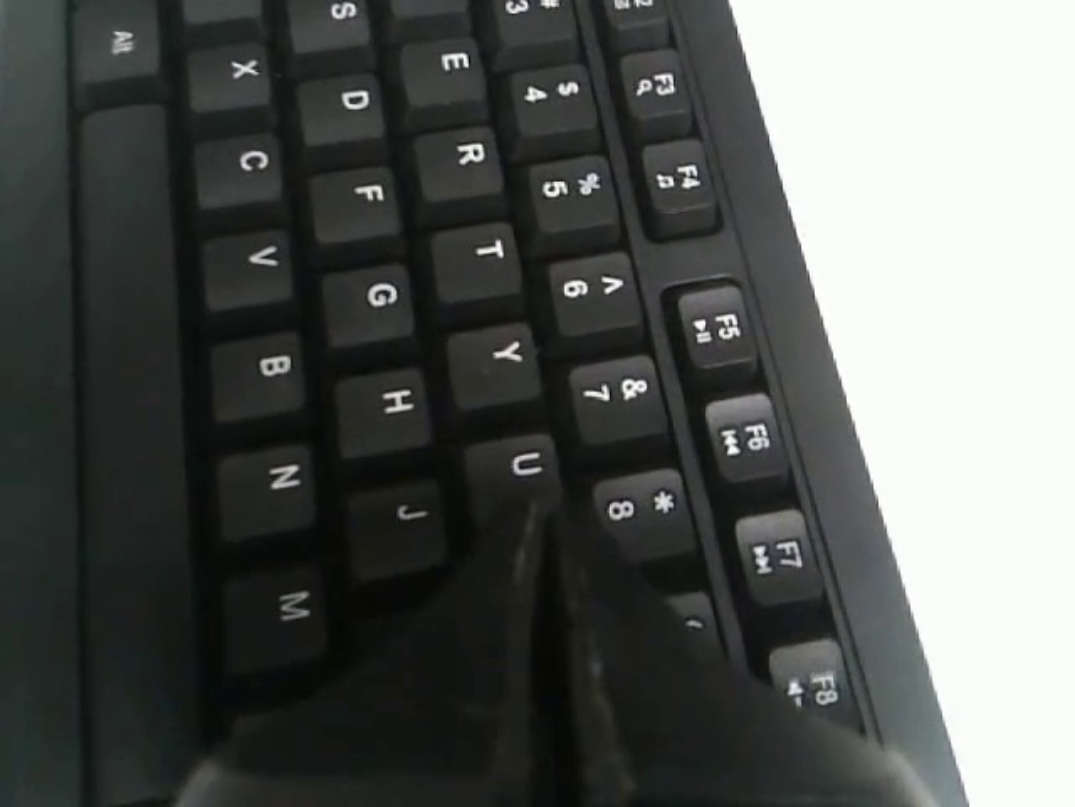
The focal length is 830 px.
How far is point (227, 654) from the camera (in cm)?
12.3
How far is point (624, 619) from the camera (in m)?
0.082
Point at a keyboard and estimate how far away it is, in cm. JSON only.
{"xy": [427, 264], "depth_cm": 14.3}
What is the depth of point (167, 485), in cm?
13.0
